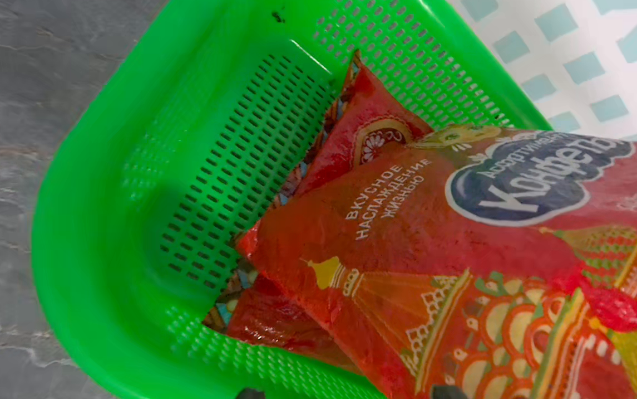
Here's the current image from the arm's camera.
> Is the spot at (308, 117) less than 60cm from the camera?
Yes.
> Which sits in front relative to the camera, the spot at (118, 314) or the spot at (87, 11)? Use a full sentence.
In the comparison between the spot at (118, 314) and the spot at (87, 11), the closer to the camera is the spot at (118, 314).
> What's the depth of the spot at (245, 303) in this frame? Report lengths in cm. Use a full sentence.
The depth of the spot at (245, 303) is 23.7cm.
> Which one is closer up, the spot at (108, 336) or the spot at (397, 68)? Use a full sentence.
In this photo, of the spot at (108, 336) and the spot at (397, 68), the one closer to the camera is the spot at (108, 336).
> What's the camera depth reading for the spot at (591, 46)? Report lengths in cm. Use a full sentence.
Along the camera's viewing axis, the spot at (591, 46) is 36.1cm out.
